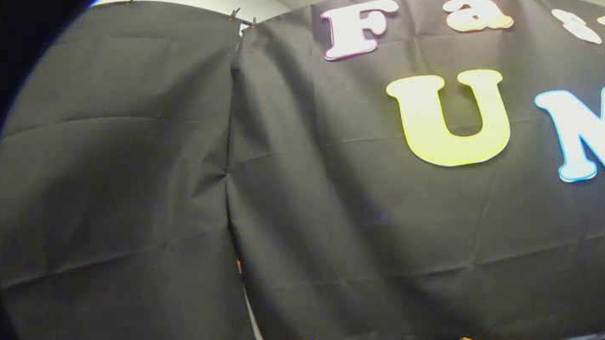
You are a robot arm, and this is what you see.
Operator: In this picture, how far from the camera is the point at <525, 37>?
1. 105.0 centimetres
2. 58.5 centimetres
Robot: 2
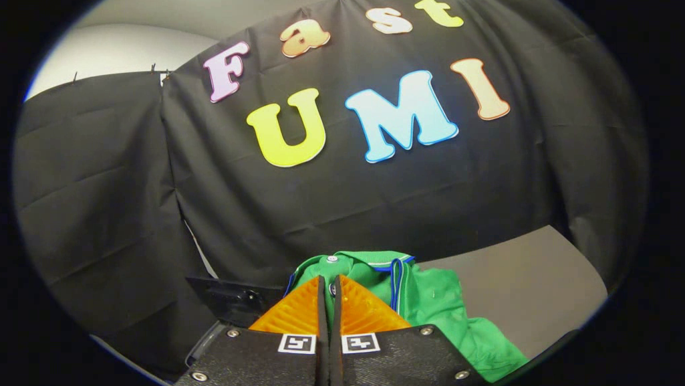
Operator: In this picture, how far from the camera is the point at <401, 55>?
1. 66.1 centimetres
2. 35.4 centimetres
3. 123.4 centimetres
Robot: 1
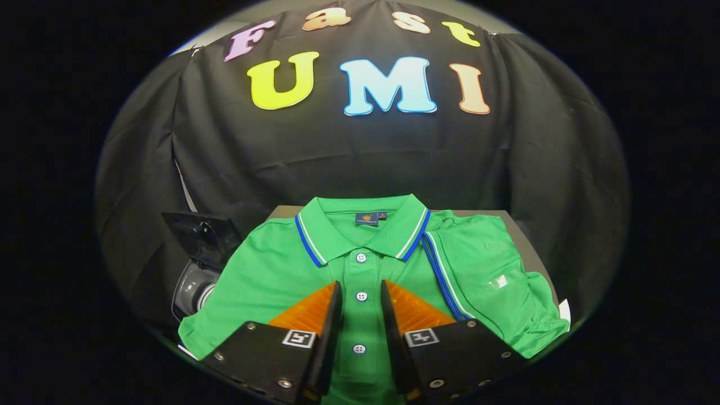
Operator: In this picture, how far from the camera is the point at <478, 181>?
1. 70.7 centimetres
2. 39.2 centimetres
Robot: 1
